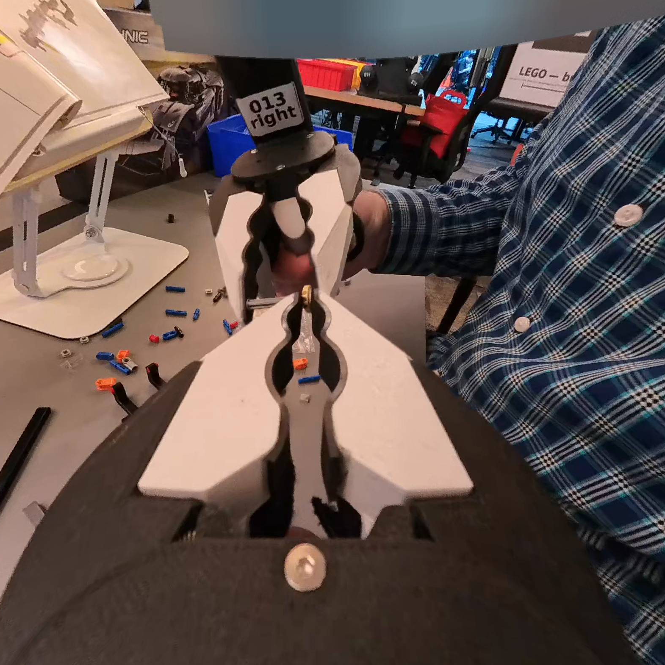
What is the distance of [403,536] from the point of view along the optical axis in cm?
5.7

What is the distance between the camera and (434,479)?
0.067m

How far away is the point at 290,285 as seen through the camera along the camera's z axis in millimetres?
244

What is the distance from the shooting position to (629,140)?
193 millimetres

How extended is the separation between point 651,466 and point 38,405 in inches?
16.06

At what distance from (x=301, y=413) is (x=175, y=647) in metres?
0.286

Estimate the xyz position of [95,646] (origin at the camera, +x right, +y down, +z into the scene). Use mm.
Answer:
(-29, 39, 40)

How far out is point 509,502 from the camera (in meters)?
0.064

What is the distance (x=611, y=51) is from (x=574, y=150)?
0.061 metres

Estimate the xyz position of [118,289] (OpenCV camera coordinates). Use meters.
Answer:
(-0.268, -0.054, 0.404)

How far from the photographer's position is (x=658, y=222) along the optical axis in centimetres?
17.4

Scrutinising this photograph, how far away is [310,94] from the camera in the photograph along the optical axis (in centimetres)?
170.6

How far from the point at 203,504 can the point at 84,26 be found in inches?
22.59

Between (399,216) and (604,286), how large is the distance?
18.6 cm

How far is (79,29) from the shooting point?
0.368m

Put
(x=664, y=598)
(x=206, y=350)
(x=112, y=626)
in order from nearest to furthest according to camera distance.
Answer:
1. (x=112, y=626)
2. (x=664, y=598)
3. (x=206, y=350)

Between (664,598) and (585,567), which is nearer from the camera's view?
(585,567)

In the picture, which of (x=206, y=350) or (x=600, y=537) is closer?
(x=600, y=537)

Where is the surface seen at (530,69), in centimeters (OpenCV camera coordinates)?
(32.2, -43.4, 58.8)

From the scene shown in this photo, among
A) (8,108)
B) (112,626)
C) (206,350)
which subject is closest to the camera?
(112,626)

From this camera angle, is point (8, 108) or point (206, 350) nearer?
point (8, 108)

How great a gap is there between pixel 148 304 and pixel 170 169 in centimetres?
42.9

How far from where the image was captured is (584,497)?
175 mm
